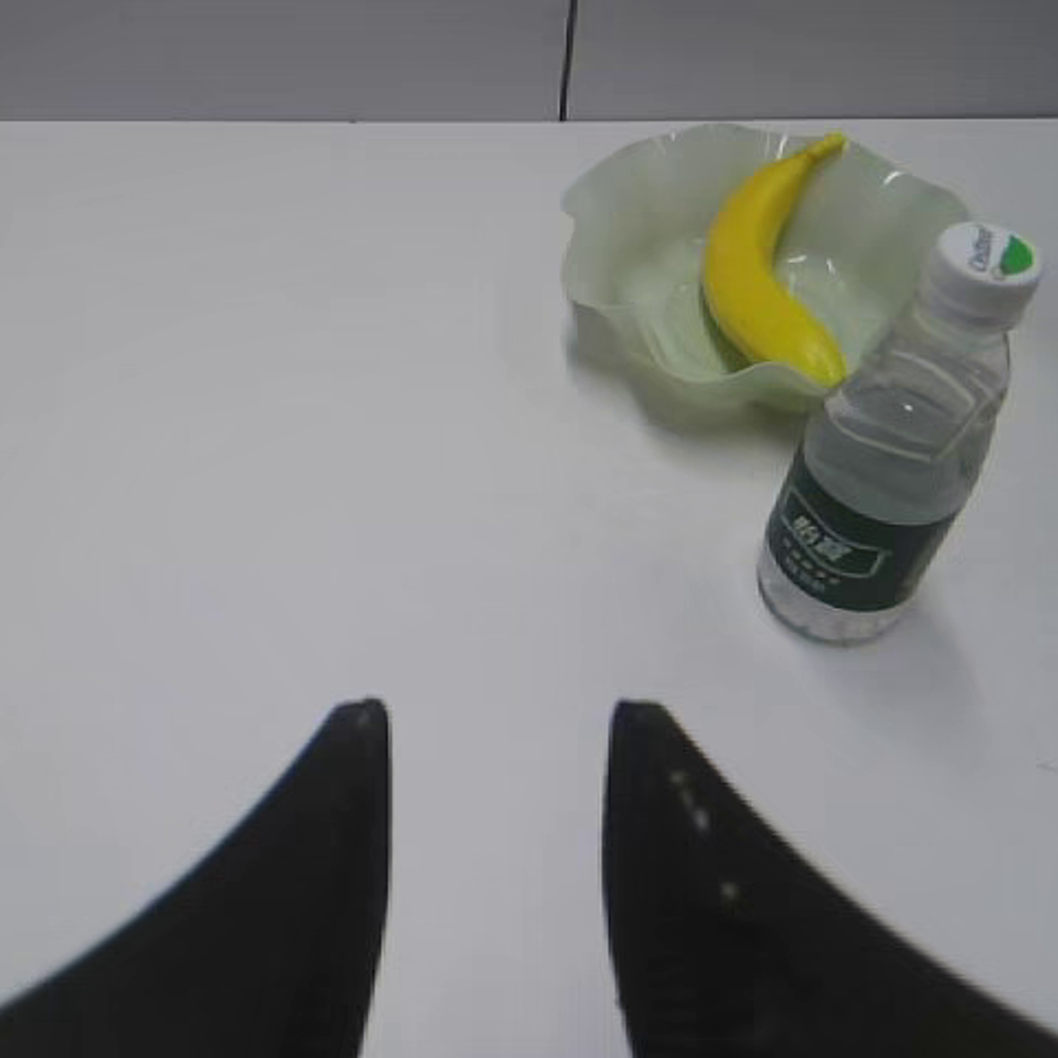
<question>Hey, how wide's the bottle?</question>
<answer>0.049 m</answer>
